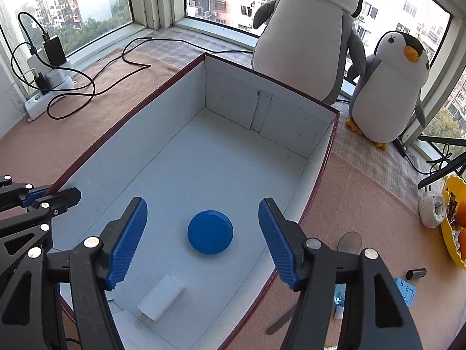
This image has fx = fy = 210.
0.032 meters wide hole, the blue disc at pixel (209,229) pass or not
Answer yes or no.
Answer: no
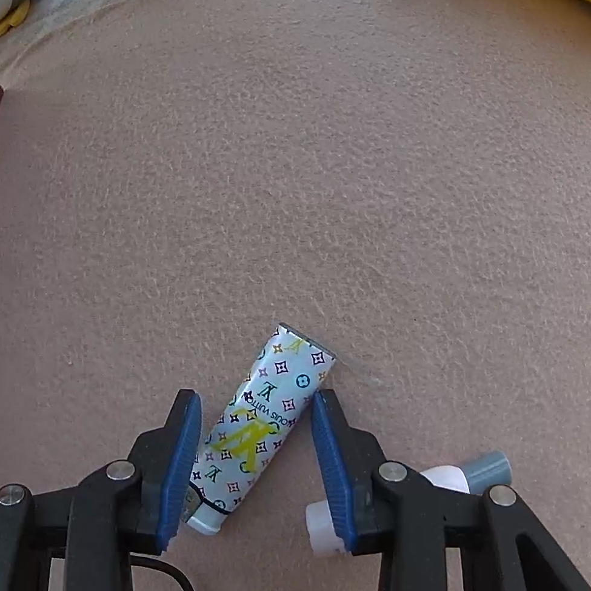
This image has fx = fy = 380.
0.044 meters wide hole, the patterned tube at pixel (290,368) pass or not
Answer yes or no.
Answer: yes
